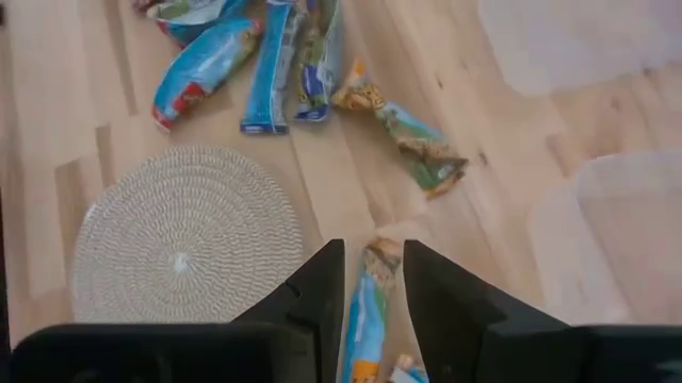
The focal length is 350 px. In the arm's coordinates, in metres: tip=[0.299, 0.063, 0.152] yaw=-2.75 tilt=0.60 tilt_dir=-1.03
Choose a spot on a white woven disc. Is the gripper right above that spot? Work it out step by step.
White woven disc: at (190, 244)
Spot straight below the gripper: (377, 265)
Gap right in the image ~ -0.152 m
Gap up in the image ~ 0.016 m
Image right, in the arm's axes = (cos(yaw), sin(yaw)) = (cos(-2.75), sin(-2.75)) = (-0.924, -0.382)
Image up, in the arm's axes = (-sin(yaw), cos(yaw)) = (0.382, -0.924)
Move = gap right * image right + gap up * image up = -0.152 * (-0.924, -0.382) + 0.016 * (0.382, -0.924) = (0.147, 0.043) m
Target = tip + move = (0.299, 0.063) + (0.147, 0.043) = (0.446, 0.106) m
Length of the move = sqrt(0.147**2 + 0.043**2) = 0.153 m
Lined up (within 0.02 m)? 0.153 >= 0.02, so no
